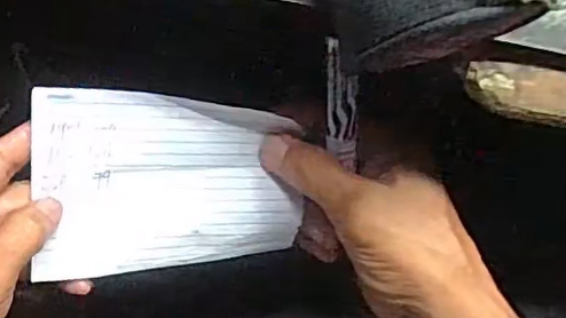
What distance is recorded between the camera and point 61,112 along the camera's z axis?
0.311 metres

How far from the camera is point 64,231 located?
32.0 cm

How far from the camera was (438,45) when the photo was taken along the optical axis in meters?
0.260

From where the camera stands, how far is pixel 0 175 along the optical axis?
0.300 m

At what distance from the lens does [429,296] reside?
32.0cm

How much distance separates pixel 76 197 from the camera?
319mm

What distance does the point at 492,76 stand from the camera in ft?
0.940

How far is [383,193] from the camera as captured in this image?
319mm

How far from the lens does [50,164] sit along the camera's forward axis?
314 millimetres
